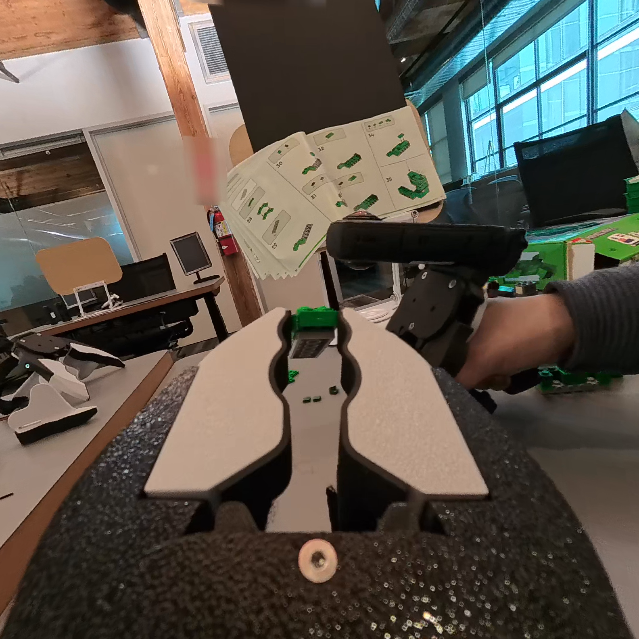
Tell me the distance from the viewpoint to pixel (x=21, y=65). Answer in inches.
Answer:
122.4 in
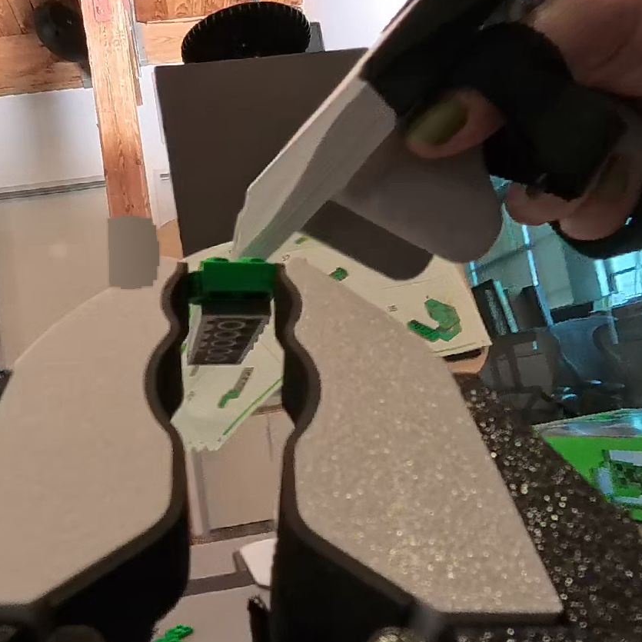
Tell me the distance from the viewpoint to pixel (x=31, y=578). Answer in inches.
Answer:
2.4 in
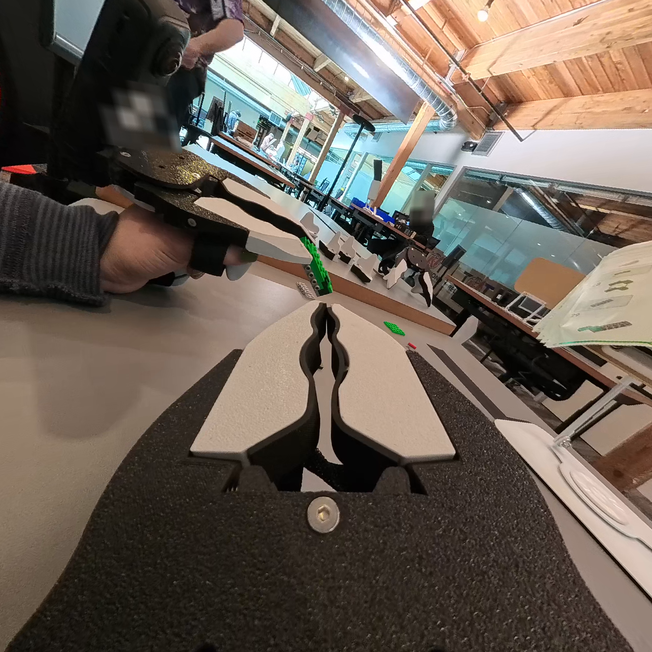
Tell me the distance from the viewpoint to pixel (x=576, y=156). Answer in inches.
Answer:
143.8 in
